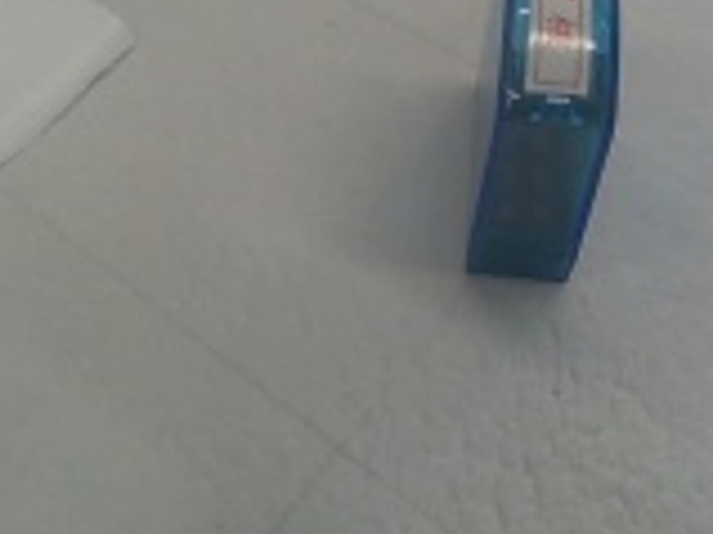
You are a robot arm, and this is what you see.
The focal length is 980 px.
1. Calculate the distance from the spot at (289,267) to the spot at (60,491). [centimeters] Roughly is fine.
Approx. 6 centimeters.
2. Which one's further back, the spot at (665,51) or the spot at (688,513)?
The spot at (665,51).
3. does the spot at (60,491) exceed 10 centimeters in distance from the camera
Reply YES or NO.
YES.
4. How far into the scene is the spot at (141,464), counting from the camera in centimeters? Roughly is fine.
Approx. 19 centimeters.
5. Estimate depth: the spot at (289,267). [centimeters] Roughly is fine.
Approx. 21 centimeters.
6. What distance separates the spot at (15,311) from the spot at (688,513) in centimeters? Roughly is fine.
Approx. 14 centimeters.
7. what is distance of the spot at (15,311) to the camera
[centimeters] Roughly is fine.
Approx. 20 centimeters.
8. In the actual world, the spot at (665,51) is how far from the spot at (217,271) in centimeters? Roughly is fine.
Approx. 12 centimeters.
